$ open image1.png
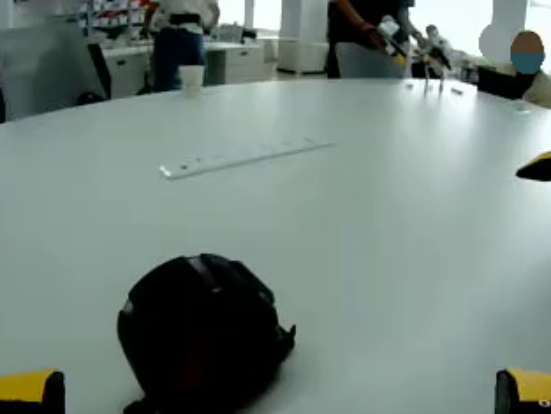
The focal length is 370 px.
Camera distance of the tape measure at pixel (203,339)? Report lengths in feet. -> That's 0.5 ft.
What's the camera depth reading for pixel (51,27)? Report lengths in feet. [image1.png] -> 3.2 ft from the camera.
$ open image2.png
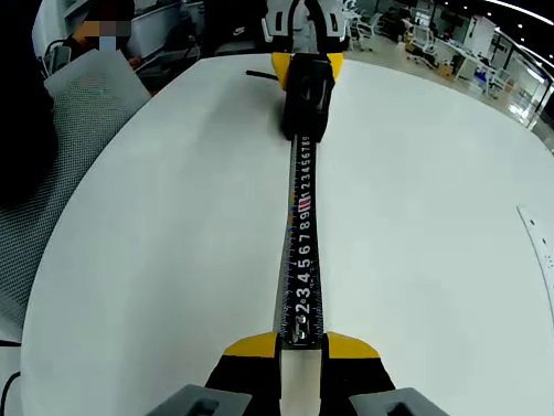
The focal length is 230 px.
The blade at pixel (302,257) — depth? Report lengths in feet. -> Approximately 0.5 ft.
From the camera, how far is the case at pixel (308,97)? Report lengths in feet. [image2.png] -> About 0.7 ft from the camera.
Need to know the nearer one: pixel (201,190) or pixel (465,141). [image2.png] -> It looks like pixel (201,190) is nearer.
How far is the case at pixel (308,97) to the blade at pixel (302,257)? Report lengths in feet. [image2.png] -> Approximately 0.5 ft.
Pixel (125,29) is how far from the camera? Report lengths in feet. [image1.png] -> Looks like 14.5 ft.
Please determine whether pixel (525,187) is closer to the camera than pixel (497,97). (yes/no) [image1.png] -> Yes.
